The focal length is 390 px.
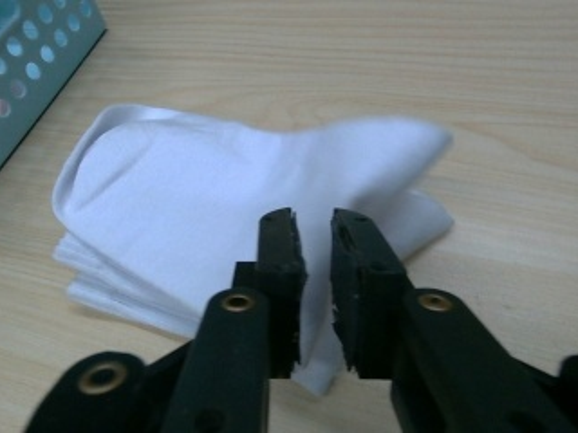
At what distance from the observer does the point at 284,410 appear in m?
0.135

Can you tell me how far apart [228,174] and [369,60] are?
115 millimetres

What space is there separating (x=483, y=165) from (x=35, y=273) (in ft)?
0.683

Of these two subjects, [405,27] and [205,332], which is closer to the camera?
[205,332]

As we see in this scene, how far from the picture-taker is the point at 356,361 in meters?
0.078

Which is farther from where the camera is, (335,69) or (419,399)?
(335,69)

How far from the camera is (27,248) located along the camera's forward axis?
7.20 inches

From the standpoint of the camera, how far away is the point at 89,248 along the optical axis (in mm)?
164

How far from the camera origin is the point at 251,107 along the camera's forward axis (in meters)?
0.214

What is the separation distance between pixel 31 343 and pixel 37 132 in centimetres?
12.9

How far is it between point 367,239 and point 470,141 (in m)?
0.124

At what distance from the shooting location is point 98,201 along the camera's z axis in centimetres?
16.7

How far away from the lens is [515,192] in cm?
16.8

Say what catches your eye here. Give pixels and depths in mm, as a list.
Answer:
- white cloth [194,217]: 158 mm

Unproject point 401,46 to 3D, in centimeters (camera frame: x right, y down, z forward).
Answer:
(6.4, -9.7, 22.5)

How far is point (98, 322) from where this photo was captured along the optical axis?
0.159m

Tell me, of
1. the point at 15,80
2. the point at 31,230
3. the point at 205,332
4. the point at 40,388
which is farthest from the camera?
the point at 15,80

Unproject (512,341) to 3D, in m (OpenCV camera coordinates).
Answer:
(0.077, 0.044, 0.138)
